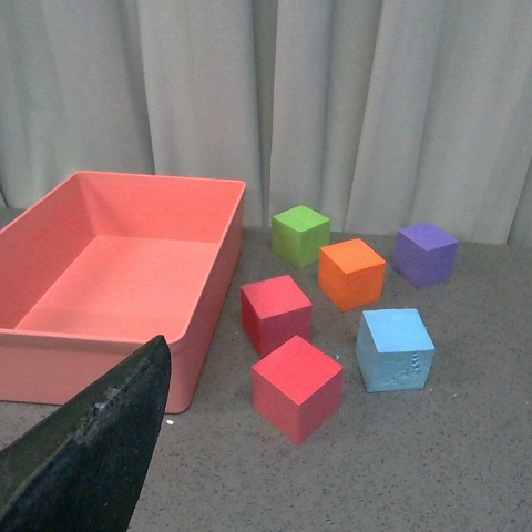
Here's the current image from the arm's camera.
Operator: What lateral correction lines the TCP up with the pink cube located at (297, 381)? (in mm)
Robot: 21 to the left
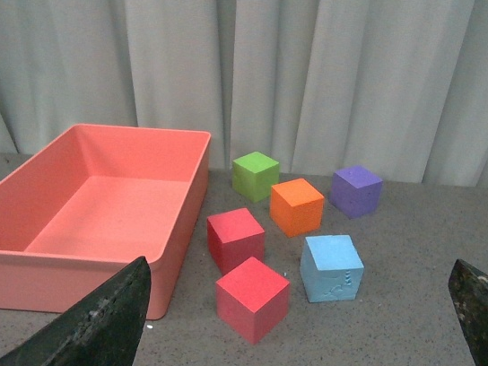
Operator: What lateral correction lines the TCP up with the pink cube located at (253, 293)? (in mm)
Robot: 21 to the left
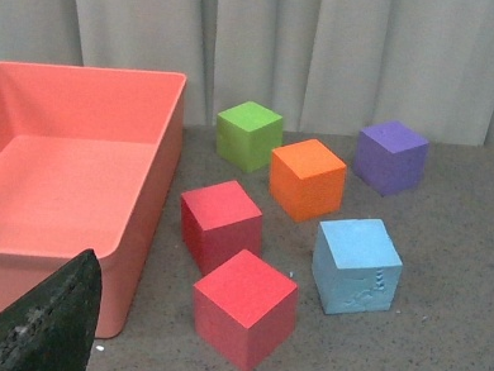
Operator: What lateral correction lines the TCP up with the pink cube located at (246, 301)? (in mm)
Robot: 21 to the left
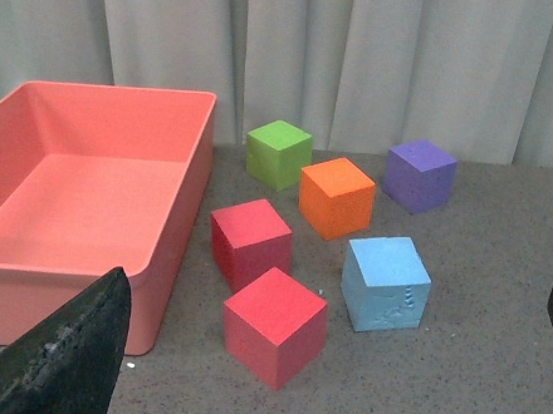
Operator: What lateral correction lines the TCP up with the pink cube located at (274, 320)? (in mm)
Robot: 21 to the left
